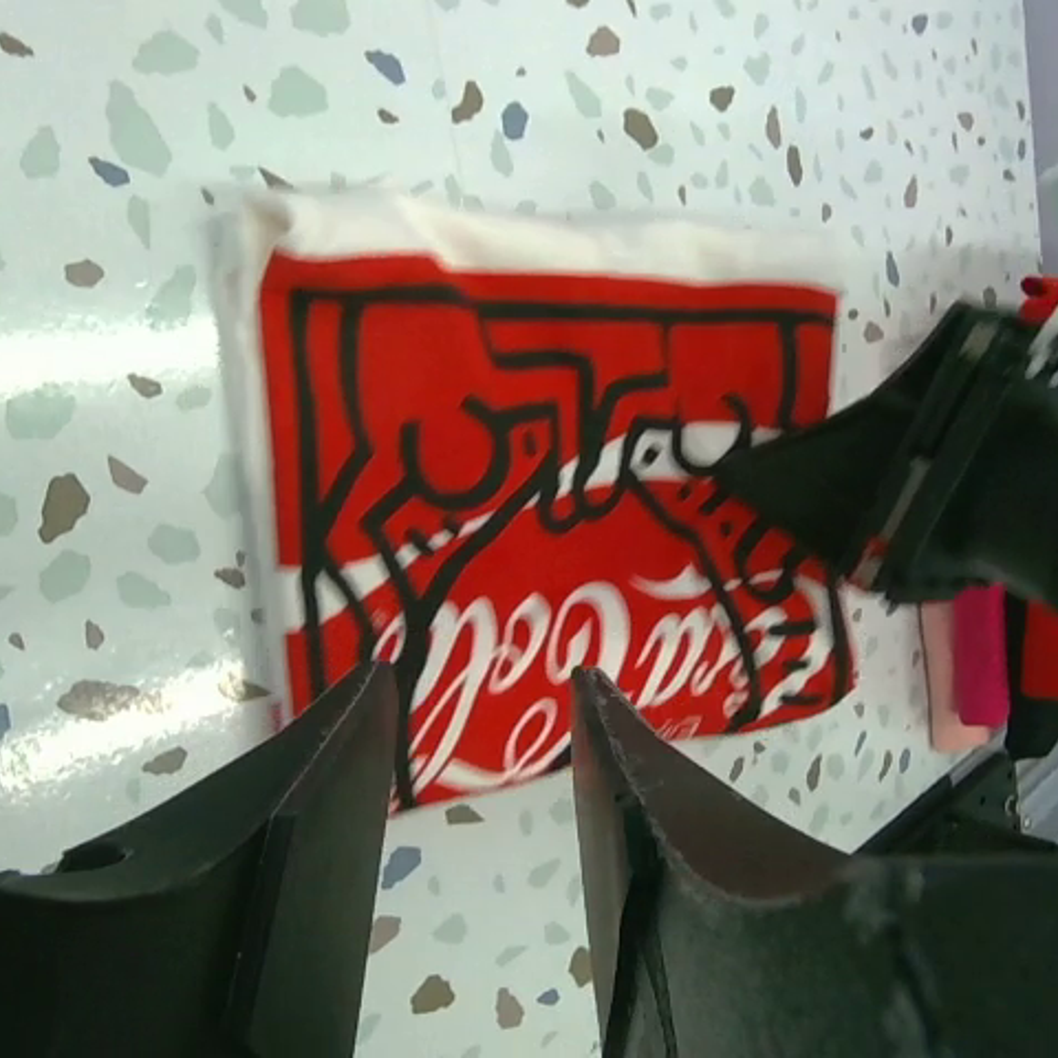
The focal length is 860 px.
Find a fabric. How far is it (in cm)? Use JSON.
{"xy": [505, 395], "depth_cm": 31.0}
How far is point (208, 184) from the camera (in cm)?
27.0
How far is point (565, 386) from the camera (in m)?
0.322
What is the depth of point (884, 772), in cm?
52.1
